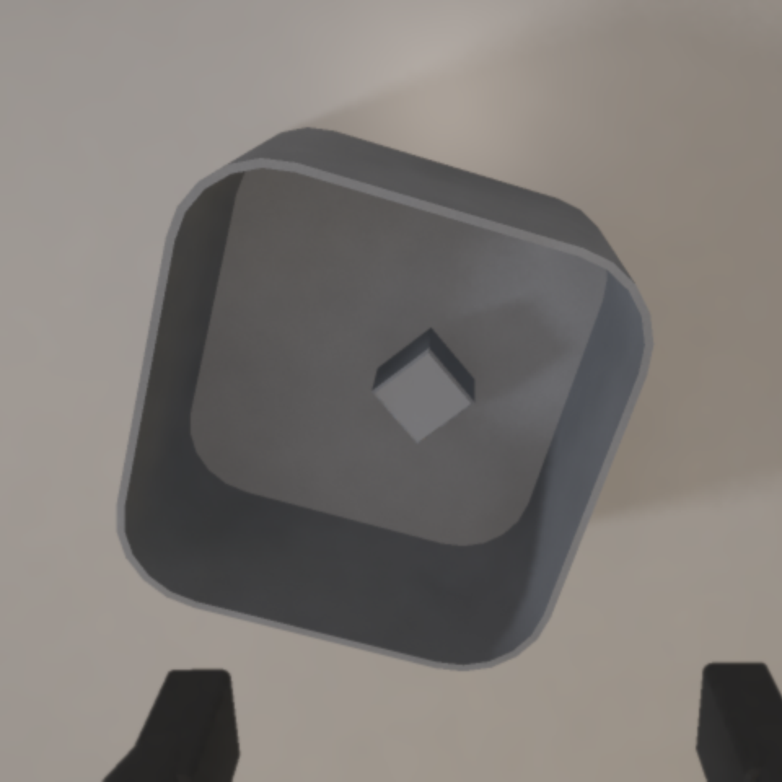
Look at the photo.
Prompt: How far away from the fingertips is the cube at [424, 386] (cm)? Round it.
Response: 14 centimetres.

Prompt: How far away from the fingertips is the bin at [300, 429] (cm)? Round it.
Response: 17 centimetres.

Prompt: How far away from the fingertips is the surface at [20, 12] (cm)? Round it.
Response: 22 centimetres.

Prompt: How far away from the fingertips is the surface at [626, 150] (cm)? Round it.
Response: 18 centimetres.

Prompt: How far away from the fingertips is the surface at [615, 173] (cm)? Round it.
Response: 18 centimetres.

